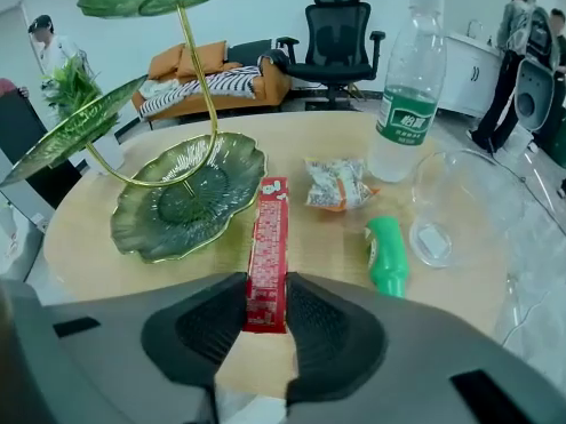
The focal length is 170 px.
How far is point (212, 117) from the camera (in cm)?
19.7
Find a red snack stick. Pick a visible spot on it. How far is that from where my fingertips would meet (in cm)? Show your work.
Where the fingertips would meet: pixel (257, 271), depth ≈ 10.7 cm
Red snack stick: pixel (268, 241), depth ≈ 11.9 cm
Ahead = object depth - fingertip depth = 11.9 - 10.7 = 1.2 cm
Right of the fingertips ≈ 0.7 cm
Down from the fingertips ≈ -1.7 cm
Total distance = √(ahead² + right² + down²) = √(1.2² + 0.7² + (-1.7)²) = 2.2 cm
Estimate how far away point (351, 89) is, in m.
1.507
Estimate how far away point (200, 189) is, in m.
0.258
